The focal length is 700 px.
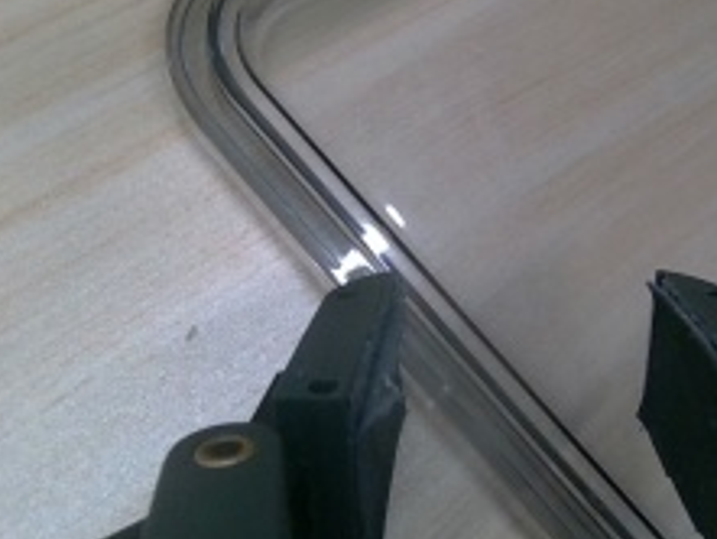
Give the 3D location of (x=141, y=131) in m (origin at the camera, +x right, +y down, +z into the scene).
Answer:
(-0.035, -0.023, 0.123)

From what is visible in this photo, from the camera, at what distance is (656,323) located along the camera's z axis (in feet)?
0.285

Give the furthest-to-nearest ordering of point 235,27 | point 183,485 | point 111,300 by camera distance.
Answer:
point 235,27
point 111,300
point 183,485

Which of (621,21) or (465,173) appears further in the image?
(621,21)

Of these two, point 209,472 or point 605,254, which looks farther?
point 605,254

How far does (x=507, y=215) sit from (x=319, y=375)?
0.218 ft

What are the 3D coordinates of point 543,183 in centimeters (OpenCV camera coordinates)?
(3.6, -1.7, 13.2)

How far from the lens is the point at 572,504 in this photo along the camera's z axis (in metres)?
0.108

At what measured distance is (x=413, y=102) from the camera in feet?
0.442

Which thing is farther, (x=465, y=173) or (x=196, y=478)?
(x=465, y=173)

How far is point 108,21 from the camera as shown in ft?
0.428

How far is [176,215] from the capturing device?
0.118 meters

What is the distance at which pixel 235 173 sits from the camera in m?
0.122

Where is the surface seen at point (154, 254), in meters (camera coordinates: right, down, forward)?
(-0.031, -0.002, 0.114)

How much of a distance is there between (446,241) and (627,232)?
0.037 m

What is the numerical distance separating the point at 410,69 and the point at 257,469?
9.4 centimetres

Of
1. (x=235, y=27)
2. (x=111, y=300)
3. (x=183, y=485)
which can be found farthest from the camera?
(x=235, y=27)

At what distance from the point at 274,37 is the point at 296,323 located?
56mm

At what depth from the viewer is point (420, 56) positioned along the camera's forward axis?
0.457 feet

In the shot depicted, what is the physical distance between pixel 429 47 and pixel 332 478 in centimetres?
9.8

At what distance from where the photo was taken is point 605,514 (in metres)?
0.108

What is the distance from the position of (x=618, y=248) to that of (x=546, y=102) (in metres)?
0.034

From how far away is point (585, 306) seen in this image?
0.123 m
